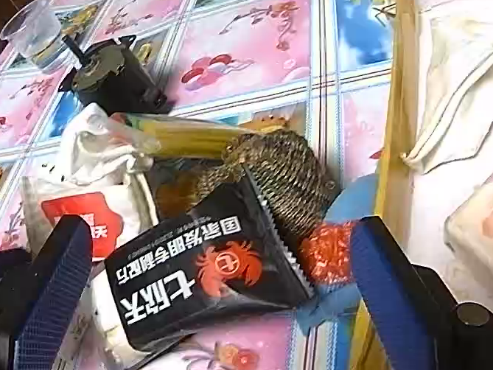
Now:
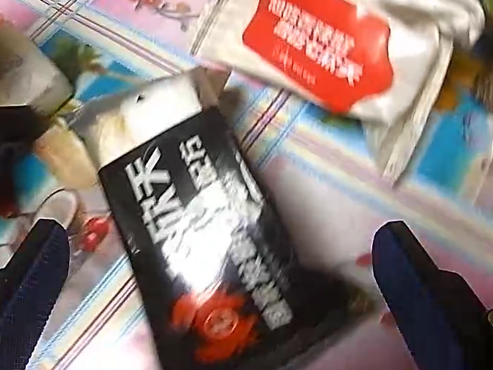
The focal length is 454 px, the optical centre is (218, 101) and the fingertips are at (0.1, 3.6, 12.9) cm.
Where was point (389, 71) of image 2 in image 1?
[117, 216]
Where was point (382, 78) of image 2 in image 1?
[117, 222]
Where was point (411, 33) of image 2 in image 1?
[119, 186]
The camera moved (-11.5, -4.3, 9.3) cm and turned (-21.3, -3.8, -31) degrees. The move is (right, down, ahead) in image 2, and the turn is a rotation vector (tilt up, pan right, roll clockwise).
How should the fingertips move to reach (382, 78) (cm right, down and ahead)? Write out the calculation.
Match in image 1: (117, 222)
Lens distortion: too large to triangulate
Estimated depth: about 16.4 cm
Right of the camera: about 6.2 cm
Down from the camera: about -0.9 cm
Offset = (right, down, depth) - fingertips = (6.2, -0.9, 16.4) - (0.1, 3.6, 12.9) = (6.1, -4.5, 3.5) cm
Between the fingers? no
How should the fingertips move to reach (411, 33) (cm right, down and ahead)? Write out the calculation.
Match in image 1: (119, 186)
Lens distortion: too large to triangulate
Estimated depth: about 16.2 cm
Right of the camera: about 7.4 cm
Down from the camera: about -2.6 cm
Offset = (right, down, depth) - fingertips = (7.4, -2.6, 16.2) - (0.1, 3.6, 12.9) = (7.3, -6.2, 3.3) cm
Between the fingers? no
